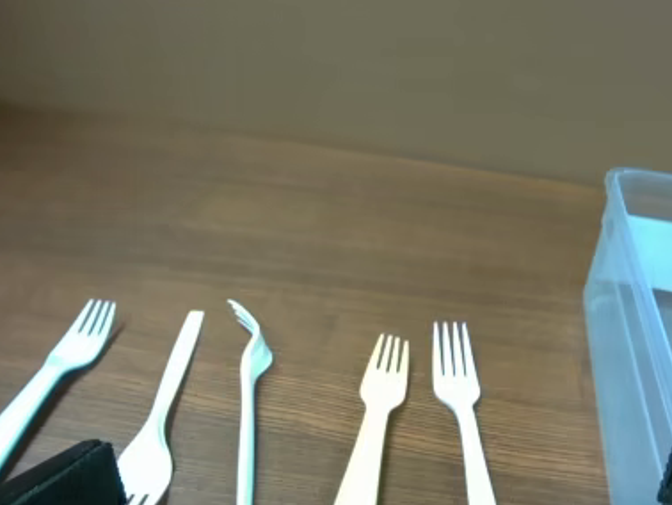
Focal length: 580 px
Suppose another picture is butted against this photo's right edge. Is the pale fork near column 454, row 363 nearer that shared border than the opposite edge?

Yes.

Gust hitting the pale fork near column 454, row 363 on its outward-facing side: would it move left or right in the photo?

Left.

